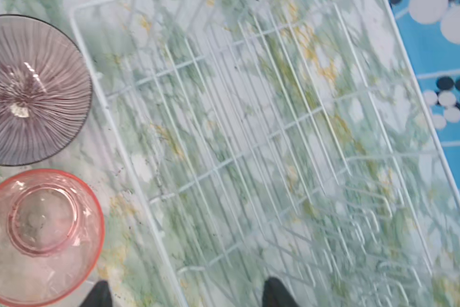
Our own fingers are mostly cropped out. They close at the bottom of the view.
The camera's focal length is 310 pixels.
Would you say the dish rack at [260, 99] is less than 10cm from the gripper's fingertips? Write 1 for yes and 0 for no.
0
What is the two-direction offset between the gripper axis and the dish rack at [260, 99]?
9.8cm right, 7.7cm down
